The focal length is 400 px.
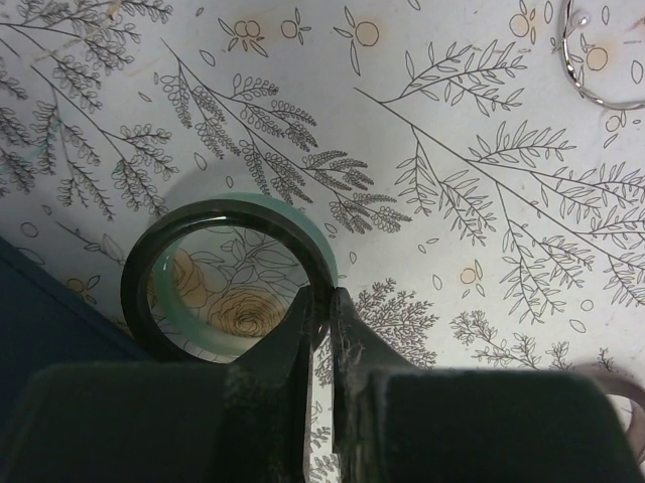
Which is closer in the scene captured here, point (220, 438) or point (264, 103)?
point (220, 438)

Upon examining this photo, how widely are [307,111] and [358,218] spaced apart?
0.153 feet

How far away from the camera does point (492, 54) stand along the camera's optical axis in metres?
0.144

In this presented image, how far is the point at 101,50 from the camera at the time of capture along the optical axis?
0.136 meters

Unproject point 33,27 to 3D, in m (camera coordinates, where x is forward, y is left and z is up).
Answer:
(0.132, 0.099, 0.074)

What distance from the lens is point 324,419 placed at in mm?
196

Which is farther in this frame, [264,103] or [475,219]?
[475,219]

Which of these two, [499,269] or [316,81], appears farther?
[499,269]

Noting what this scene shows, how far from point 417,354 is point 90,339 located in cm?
14.1

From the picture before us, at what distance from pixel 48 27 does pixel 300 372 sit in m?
0.145

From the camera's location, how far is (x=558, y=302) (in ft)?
0.597

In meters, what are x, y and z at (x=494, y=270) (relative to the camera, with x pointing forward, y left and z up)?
(0.174, -0.074, -0.011)

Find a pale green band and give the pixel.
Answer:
[316, 234]

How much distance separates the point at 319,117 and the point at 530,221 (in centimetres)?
9.9

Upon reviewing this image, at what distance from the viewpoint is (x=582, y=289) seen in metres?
0.180

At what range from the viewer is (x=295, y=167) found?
0.154 meters

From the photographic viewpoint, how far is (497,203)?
16.4 centimetres

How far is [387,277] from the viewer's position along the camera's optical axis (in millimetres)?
172
